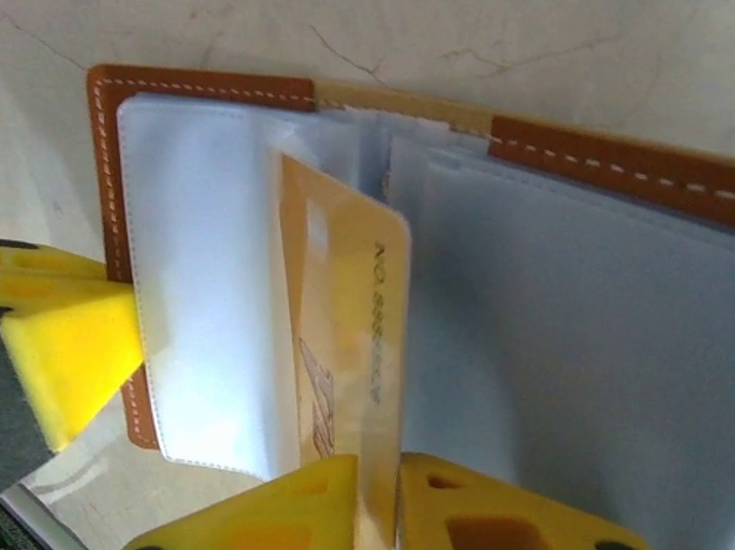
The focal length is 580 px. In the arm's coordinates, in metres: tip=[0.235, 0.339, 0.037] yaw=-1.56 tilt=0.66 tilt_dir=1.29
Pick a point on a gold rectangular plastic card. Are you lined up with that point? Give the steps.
Gold rectangular plastic card: at (345, 342)
Spot straight below the gripper: (376, 486)
Error right in the picture ≈ -0.004 m
Error up in the picture ≈ 0.026 m
Picture right, in the arm's axes = (cos(yaw), sin(yaw)) = (cos(-1.56), sin(-1.56)) = (0.011, -1.000)
Picture up, in the arm's axes = (-sin(yaw), cos(yaw)) = (1.000, 0.011)
Move = error right · picture right + error up · picture up = -0.004 · (0.011, -1.000) + 0.026 · (1.000, 0.011) = (0.026, 0.004) m
Goal = tip + move = (0.235, 0.339) + (0.026, 0.004) = (0.261, 0.343) m
Length of the move = √(0.026² + 0.004²) = 0.026 m
Lined up (within 0.02 m)? 0.026 ≥ 0.02, so no
